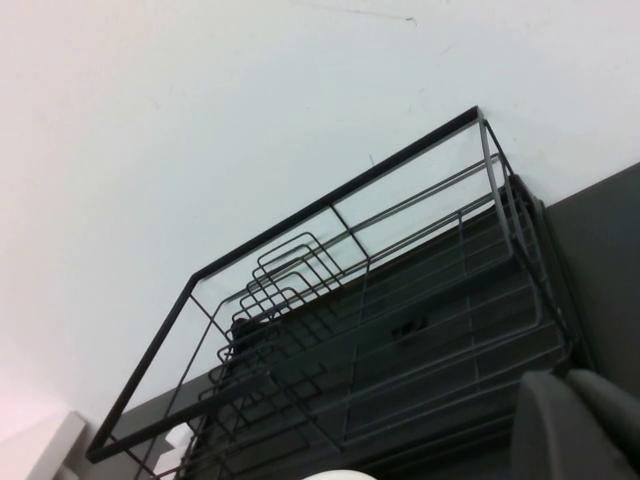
The distance from the camera to point (233, 24) is 61.1 centimeters.
Seen from the camera, point (310, 31) lies at a depth of 60.4 centimeters.
The photo places point (484, 65) at a depth of 59.3 centimeters.
The distance between the lens and point (227, 65) is 63.3 centimeters.
The actual distance between point (442, 160) and point (320, 105) is close to 14.4 centimeters.
